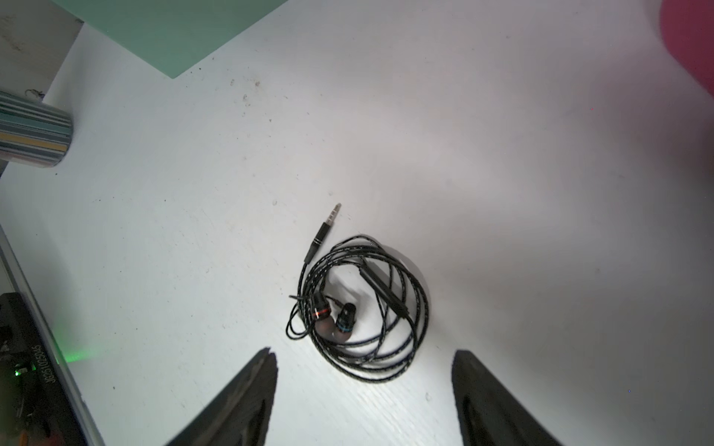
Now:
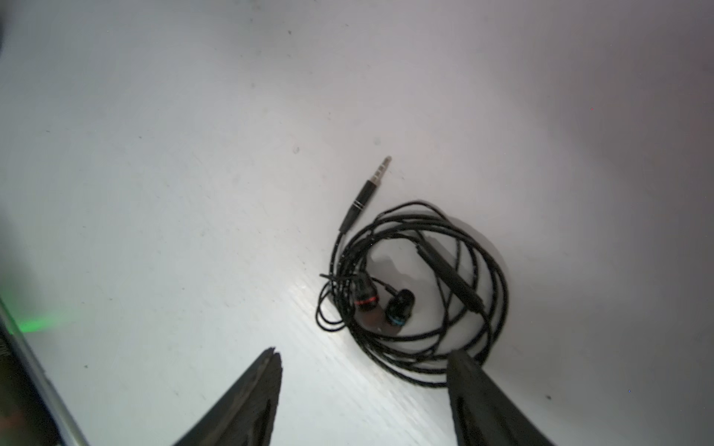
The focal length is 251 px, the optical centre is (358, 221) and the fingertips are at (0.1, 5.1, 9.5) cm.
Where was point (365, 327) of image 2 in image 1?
[323, 337]
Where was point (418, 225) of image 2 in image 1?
[361, 253]
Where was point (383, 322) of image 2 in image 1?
[335, 331]
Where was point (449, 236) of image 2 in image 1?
[384, 261]
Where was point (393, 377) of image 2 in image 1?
[348, 377]
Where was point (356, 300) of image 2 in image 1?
[314, 313]
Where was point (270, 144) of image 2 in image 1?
[256, 200]
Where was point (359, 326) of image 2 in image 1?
[318, 336]
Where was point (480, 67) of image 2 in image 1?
[399, 137]
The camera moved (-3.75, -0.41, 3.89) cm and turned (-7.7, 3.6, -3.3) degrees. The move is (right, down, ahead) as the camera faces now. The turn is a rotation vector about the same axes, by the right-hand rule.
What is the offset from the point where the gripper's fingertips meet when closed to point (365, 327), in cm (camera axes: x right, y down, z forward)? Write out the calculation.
Match in image 1: (323, 337)
Lens distortion: small
Without the rotation = (323, 337) rotated by (7.7, -3.6, 3.3) degrees = (303, 297)
Disparity in x = 303 − 365 = -62 px
Pixels from centre = 303 − 358 = -55 px
Depth = (focal length × move right − pixels from centre × move ahead) ÷ disparity = (251 × (-3.75) − (-55) × 3.89) ÷ (-62) = (-941.25 − (-213.95)) ÷ (-62) = -727.3 ÷ (-62) = 11.7 cm
Right of the camera ≈ 0.3 cm
Down from the camera ≈ 4.6 cm
Offset = (right, down, depth) − fingertips = (0.3, 4.6, 11.7) − (0.1, 5.1, 9.5) = (0.2, -0.5, 2.2) cm
Is that point where the fingertips would close? no
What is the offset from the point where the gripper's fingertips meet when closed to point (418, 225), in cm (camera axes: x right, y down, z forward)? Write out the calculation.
Match in image 1: (361, 253)
Lens distortion: small
Without the rotation = (361, 253) rotated by (7.7, -3.6, 3.3) degrees = (344, 219)
Disparity in x = 344 − 418 = -74 px
Pixels from centre = 344 − 358 = -14 px
Depth = (focal length × move right − pixels from centre × move ahead) ÷ disparity = (251 × (-3.75) − (-14) × 3.89) ÷ (-74) = (-941.25 − (-54.46)) ÷ (-74) = -886.79 ÷ (-74) = 12.0 cm
Right of the camera = (x − centre x) × depth ÷ focal length = (418 − 358) × 12.0 ÷ 251 = 2.9 cm
Down from the camera = (y − centre y) × depth ÷ focal length = (225 − 221) × 12.0 ÷ 251 = 0.2 cm
Offset = (right, down, depth) − fingertips = (2.9, 0.2, 12.0) − (0.1, 5.1, 9.5) = (2.8, -4.9, 2.5) cm
Is that point where the fingertips would close? no
